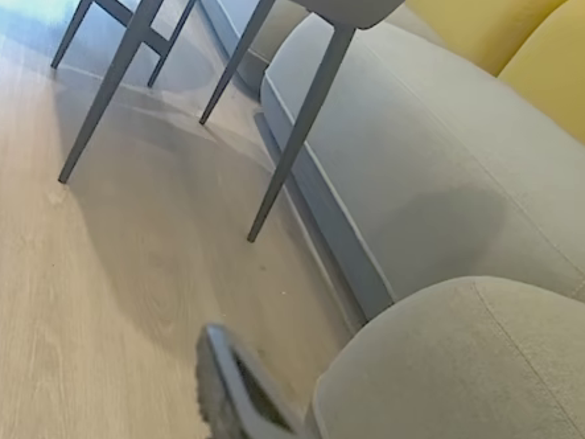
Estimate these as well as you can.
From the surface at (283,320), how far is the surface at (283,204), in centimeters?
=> 42 centimeters.
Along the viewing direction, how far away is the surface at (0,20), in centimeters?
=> 145 centimeters.
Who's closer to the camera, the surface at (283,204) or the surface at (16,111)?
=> The surface at (16,111).
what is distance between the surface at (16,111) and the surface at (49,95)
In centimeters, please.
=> 13 centimeters.
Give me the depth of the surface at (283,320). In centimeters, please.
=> 111 centimeters.
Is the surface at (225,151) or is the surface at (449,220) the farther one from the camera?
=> The surface at (225,151).
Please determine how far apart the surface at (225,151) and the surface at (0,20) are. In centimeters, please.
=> 63 centimeters.
